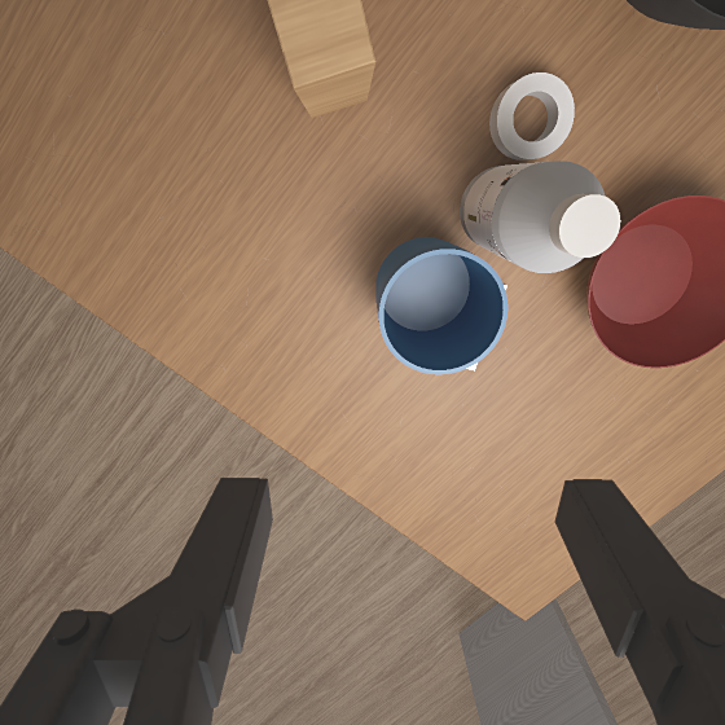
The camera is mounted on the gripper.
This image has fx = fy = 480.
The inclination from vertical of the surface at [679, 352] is 23°.
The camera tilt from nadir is 21°.
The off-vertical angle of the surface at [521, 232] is 32°.
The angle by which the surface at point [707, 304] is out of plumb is 29°.
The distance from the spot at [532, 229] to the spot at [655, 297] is 20.8 cm.
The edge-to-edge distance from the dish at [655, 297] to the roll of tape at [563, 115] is 7.3 cm.
